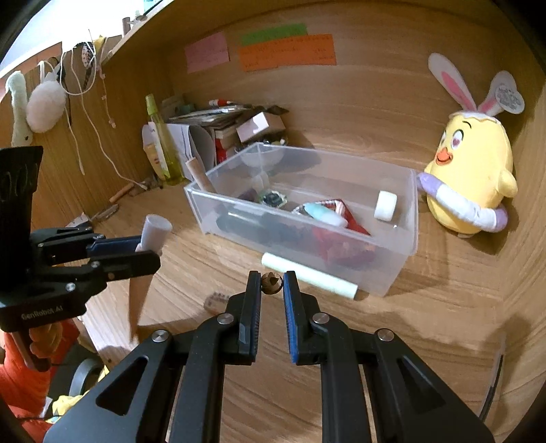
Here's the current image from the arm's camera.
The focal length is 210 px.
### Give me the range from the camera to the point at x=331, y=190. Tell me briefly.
About 321 mm from the camera.

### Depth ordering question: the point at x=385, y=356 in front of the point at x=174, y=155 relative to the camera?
Yes.

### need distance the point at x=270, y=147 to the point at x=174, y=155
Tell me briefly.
Looks like 232 mm.

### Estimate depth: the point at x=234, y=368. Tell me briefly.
It's about 151 mm away.

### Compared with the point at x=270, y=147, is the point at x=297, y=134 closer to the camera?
No.

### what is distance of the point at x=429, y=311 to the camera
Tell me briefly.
Depth: 157 mm.

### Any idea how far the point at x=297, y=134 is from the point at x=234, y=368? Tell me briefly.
Best guess: 423 mm.

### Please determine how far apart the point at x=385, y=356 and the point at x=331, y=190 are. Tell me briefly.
Roughly 291 mm.

